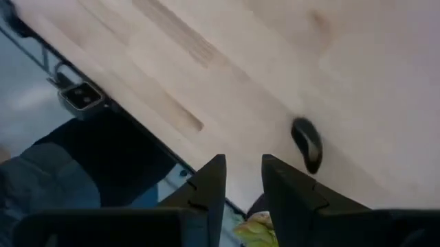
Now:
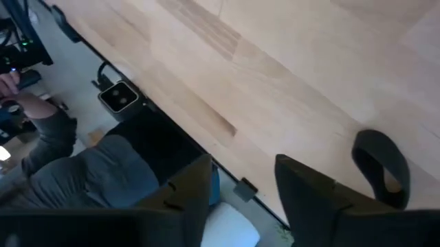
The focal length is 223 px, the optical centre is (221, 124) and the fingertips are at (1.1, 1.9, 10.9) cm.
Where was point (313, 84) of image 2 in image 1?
[266, 86]
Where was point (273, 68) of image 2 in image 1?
[239, 75]
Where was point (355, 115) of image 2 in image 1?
[290, 107]
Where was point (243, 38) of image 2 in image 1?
[218, 51]
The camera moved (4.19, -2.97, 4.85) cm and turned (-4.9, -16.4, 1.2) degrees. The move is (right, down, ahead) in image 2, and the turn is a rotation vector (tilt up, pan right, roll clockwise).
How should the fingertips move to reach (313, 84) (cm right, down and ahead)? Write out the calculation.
Same point in image 1: (266, 86)
Lens distortion: small
Without the rotation = (266, 86) rotated by (4.9, 16.4, -1.2) degrees = (339, 59)
Parallax in x = 339 − 313 = 26 px
Pixels from centre = 339 − 221 = 118 px
Depth = (focal length × move right − pixels from centre × move ahead) ÷ parallax = (223 × 4.19 − 118 × 4.85) ÷ 26 = (934.37 − 572.3) ÷ 26 = 362.07 ÷ 26 = 13.9 cm
Right of the camera = (x − centre x) × depth ÷ focal length = (313 − 221) × 13.9 ÷ 223 = 5.7 cm
Down from the camera = (y − centre y) × depth ÷ focal length = (84 − 124) × 13.9 ÷ 223 = -2.5 cm
Offset = (right, down, depth) − fingertips = (5.7, -2.5, 13.9) − (1.1, 1.9, 10.9) = (4.6, -4.4, 3.0) cm
Between the fingers? no
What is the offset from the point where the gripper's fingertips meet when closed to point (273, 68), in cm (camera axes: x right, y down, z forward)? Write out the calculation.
Same point in image 1: (239, 75)
Lens distortion: small
Without the rotation = (239, 75) rotated by (4.9, 16.4, -1.2) degrees = (307, 49)
Parallax in x = 307 − 273 = 34 px
Pixels from centre = 307 − 221 = 86 px
Depth = (focal length × move right − pixels from centre × move ahead) ÷ parallax = (223 × 4.19 − 86 × 4.85) ÷ 34 = (934.37 − 417.1) ÷ 34 = 517.27 ÷ 34 = 15.2 cm
Right of the camera = (x − centre x) × depth ÷ focal length = (273 − 221) × 15.2 ÷ 223 = 3.5 cm
Down from the camera = (y − centre y) × depth ÷ focal length = (68 − 124) × 15.2 ÷ 223 = -3.8 cm
Offset = (right, down, depth) − fingertips = (3.5, -3.8, 15.2) − (1.1, 1.9, 10.9) = (2.4, -5.7, 4.3) cm
Between the fingers? no
